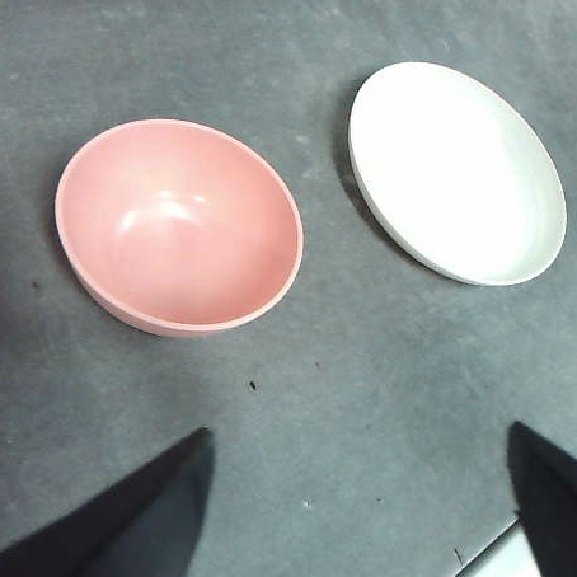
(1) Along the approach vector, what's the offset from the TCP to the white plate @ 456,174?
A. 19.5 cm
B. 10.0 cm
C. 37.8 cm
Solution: C.
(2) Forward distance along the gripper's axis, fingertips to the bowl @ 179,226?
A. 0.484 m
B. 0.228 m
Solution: B.
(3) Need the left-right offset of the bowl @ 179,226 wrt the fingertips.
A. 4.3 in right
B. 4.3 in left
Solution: B.
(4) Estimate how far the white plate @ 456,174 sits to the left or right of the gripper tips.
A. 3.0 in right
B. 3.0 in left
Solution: A.
